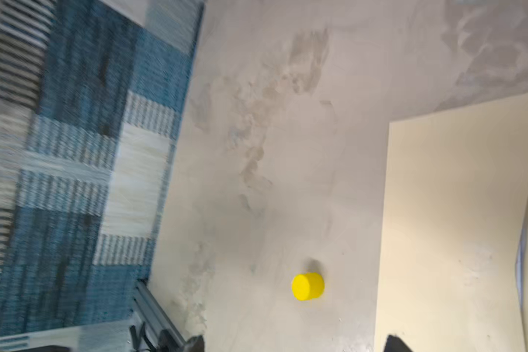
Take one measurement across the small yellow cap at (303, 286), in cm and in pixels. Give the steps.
Actual size ≈ 3.3 cm
Opposite edges: (292, 288), (323, 284)
Apparent size = √((323 - 292)² + (288 - 284)²) = 31 px
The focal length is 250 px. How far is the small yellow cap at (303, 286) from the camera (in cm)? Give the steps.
Distance from the camera = focal length × actual size / apparent size = 250 × 3.3 / 31 = 26.6 cm
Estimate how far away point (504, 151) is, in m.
0.174
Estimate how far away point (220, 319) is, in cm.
38.0
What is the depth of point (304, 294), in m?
0.247
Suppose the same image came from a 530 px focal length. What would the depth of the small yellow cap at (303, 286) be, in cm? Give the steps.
Distance from the camera = focal length × actual size / apparent size = 530 × 3.3 / 31 = 56.4 cm
